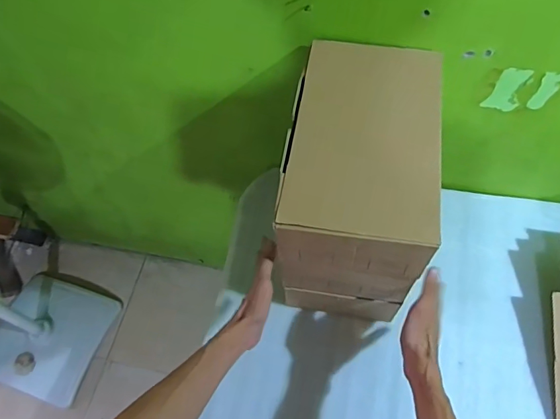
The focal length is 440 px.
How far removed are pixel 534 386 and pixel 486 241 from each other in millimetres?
271

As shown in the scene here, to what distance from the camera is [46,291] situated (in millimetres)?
1695

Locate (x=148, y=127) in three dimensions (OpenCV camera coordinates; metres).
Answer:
(-0.289, -0.180, 0.967)

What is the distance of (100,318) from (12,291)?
1.365 feet

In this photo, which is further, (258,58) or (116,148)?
(116,148)

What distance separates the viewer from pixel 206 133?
3.208 feet

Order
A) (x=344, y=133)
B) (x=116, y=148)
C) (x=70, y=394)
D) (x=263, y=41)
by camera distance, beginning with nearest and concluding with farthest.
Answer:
(x=344, y=133) → (x=263, y=41) → (x=116, y=148) → (x=70, y=394)

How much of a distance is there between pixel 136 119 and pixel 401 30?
0.581 metres

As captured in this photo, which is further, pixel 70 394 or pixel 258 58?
pixel 70 394

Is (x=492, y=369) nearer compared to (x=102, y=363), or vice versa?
(x=492, y=369)

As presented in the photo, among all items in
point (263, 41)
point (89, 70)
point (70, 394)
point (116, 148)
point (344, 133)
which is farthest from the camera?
point (70, 394)

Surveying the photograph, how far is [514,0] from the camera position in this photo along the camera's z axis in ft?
1.869

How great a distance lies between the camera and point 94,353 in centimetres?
158.6

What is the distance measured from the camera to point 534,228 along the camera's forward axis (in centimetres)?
89.1

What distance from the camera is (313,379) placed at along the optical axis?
0.754m

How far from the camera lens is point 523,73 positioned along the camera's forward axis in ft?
2.171

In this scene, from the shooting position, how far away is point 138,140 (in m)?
1.010

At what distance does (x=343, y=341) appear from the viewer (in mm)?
781

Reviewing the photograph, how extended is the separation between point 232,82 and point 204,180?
353 millimetres

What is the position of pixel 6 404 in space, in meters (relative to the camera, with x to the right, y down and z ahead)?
(-0.946, 0.676, 1.521)

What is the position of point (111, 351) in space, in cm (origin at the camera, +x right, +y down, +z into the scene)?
(-61.5, 51.9, 160.8)

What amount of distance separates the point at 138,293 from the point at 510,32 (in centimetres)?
150.3

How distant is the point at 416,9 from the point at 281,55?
22.1cm
